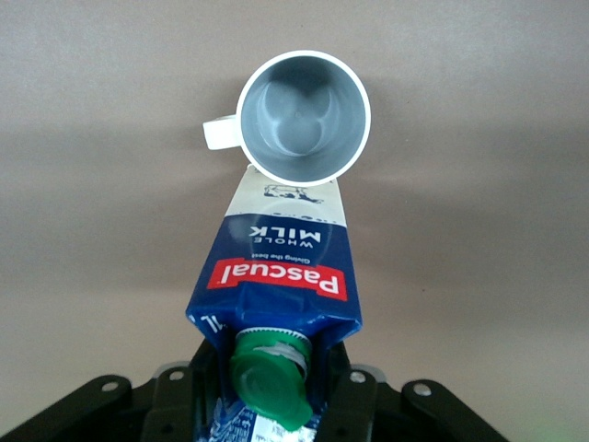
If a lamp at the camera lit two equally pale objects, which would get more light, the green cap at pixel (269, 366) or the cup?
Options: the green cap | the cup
the green cap
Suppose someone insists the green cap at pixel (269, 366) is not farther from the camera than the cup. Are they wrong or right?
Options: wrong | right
right
